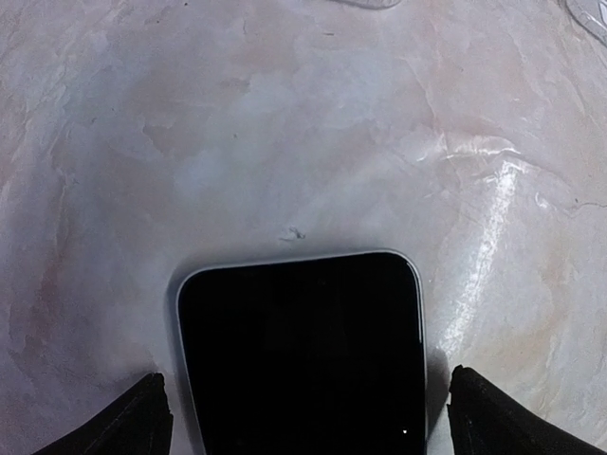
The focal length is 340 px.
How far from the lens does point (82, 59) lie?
106mm

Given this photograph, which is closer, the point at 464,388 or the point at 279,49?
the point at 464,388

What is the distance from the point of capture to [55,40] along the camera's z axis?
10.7cm

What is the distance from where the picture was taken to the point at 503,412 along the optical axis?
2.49 inches

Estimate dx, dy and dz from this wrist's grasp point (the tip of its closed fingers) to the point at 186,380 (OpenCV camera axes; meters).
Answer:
(-0.040, -0.001, 0.003)

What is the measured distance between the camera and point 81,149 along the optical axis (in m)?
0.10

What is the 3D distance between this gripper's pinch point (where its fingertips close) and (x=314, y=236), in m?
0.05

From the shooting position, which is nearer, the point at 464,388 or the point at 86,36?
the point at 464,388

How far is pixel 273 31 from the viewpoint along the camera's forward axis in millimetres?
108

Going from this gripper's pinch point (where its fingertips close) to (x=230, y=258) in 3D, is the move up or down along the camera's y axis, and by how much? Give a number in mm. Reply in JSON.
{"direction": "up", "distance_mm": 41}

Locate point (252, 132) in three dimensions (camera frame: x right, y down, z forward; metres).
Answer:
(-0.017, -0.031, 0.105)

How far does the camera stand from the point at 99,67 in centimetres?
10.6

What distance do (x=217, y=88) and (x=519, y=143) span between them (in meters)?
0.11

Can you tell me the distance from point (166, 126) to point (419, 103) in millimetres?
88

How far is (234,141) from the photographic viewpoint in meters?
0.10

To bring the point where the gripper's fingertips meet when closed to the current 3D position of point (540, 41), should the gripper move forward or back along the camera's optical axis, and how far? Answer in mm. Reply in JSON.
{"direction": "forward", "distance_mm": 18}

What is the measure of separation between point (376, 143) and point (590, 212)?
0.328 feet

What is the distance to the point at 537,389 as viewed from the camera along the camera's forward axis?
9.9 cm

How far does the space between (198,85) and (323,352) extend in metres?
0.10

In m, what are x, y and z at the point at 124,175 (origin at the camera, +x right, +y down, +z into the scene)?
(-0.061, -0.018, 0.102)

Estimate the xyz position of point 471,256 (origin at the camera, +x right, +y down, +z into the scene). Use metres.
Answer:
(0.056, 0.009, 0.103)

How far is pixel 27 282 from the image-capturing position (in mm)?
98

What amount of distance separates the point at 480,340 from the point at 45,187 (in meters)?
0.17

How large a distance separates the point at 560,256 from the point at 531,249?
16 millimetres

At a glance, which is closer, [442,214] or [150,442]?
[150,442]
